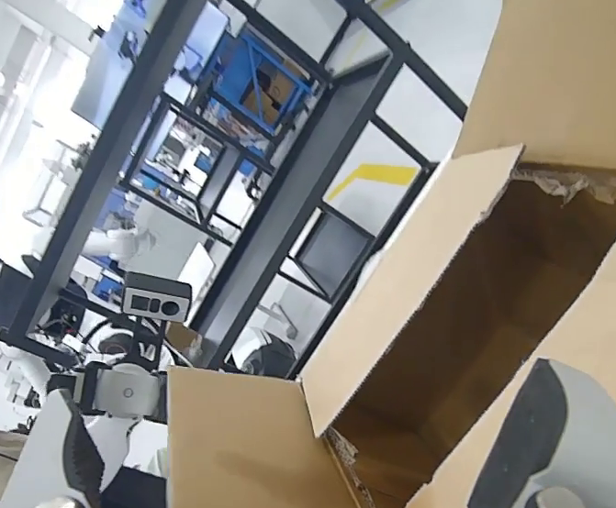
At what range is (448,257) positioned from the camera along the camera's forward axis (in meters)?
0.284

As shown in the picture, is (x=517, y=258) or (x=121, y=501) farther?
(x=121, y=501)

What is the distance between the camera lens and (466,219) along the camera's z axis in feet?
0.976

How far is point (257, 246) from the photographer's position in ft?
3.074

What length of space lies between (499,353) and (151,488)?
2.151ft

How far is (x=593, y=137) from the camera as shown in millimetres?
256

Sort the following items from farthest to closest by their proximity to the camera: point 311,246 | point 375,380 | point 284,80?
1. point 284,80
2. point 311,246
3. point 375,380

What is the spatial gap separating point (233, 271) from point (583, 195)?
77.5 cm

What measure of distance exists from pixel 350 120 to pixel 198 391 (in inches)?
25.39

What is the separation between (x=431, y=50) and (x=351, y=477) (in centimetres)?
260.6

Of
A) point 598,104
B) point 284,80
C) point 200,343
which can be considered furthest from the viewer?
point 284,80

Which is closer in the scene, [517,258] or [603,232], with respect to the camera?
[603,232]

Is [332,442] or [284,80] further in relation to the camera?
[284,80]

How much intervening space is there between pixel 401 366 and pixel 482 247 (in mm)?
132

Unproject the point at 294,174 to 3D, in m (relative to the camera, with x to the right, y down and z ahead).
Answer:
(-0.032, -0.161, 0.983)

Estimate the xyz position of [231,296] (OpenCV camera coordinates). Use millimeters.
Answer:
(-156, 90, 890)

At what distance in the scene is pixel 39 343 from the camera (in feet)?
2.313

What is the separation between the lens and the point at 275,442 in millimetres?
281

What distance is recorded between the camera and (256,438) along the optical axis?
277 mm

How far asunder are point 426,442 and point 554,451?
0.381 m

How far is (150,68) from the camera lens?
2.326 feet

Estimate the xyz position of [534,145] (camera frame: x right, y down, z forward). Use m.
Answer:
(0.146, -0.069, 0.294)

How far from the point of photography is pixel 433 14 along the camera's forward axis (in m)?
2.789
